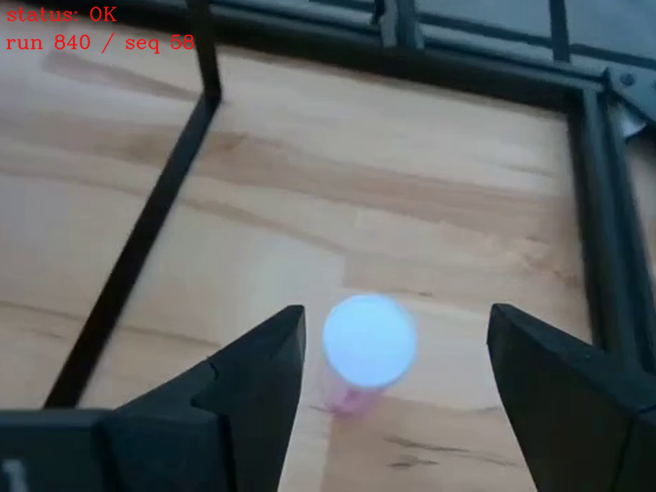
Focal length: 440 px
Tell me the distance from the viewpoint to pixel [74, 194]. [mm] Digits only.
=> 212
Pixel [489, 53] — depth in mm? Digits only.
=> 252
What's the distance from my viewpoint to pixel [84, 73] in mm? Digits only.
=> 252
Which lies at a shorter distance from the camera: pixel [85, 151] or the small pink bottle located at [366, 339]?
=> small pink bottle located at [366, 339]
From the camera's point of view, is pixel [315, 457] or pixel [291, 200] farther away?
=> pixel [291, 200]
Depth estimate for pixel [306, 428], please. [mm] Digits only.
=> 165
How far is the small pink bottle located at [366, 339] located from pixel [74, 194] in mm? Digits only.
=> 163
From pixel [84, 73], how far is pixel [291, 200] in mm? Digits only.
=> 142
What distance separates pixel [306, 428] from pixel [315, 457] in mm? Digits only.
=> 10
